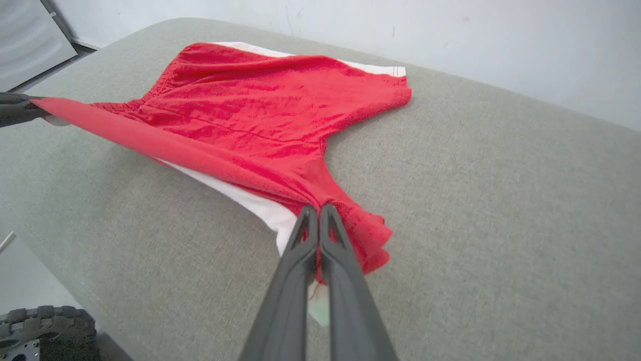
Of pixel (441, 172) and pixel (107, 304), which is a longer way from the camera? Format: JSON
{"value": "pixel (441, 172)"}
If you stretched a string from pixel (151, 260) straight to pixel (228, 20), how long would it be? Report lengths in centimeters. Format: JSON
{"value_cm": 68.5}
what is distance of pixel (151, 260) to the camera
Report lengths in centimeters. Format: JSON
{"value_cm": 22.2}
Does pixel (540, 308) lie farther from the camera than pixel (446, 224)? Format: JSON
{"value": false}
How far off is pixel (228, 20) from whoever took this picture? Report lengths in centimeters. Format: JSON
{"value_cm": 64.3}
